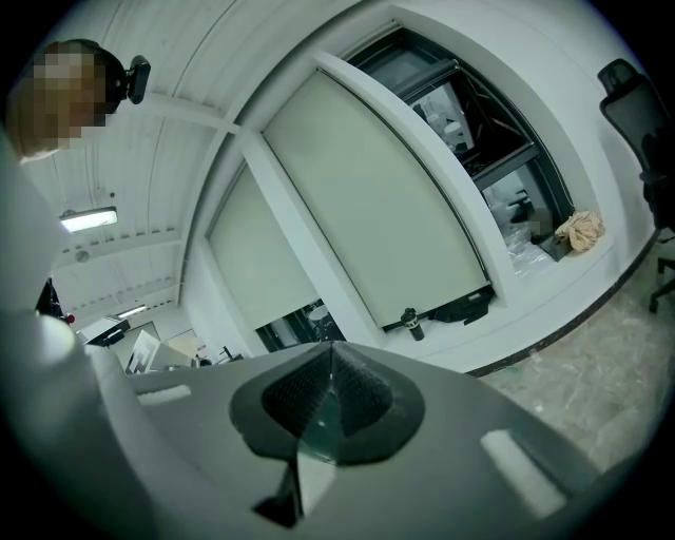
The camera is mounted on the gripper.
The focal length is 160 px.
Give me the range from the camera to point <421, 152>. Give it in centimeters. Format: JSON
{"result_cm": 64.2}

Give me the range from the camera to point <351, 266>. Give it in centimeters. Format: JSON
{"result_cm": 100.8}

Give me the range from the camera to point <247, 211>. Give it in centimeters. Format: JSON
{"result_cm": 137.9}

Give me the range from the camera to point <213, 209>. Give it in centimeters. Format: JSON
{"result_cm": 159.4}

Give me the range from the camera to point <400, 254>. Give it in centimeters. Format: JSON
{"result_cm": 85.9}

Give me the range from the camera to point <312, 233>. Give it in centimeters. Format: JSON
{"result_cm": 97.8}

